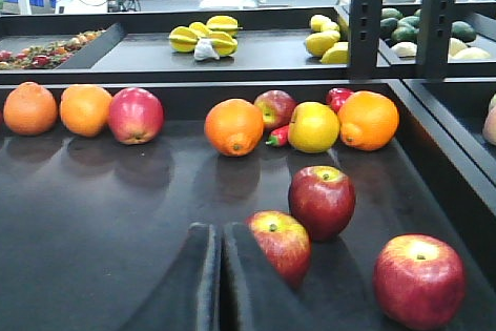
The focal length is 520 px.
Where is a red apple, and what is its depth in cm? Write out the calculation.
Position in the image: (420, 274)
Endpoints: (402, 323), (436, 239)
Span in pixels = √((436 − 402)² + (323 − 239)²) = 91 px
Real span ≈ 8.1 cm
Depth = focal length × real span / span in pixels = 520 × 8.1 / 91 = 46.3 cm
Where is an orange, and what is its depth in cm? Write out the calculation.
Position in the image: (233, 123)
Endpoints: (205, 127), (263, 127)
Span in pixels = 263 − 205 = 58 px
Real span ≈ 9.3 cm
Depth = focal length × real span / span in pixels = 520 × 9.3 / 58 = 83.4 cm
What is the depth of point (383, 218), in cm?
65.4
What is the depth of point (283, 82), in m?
0.991
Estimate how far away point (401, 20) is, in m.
1.550
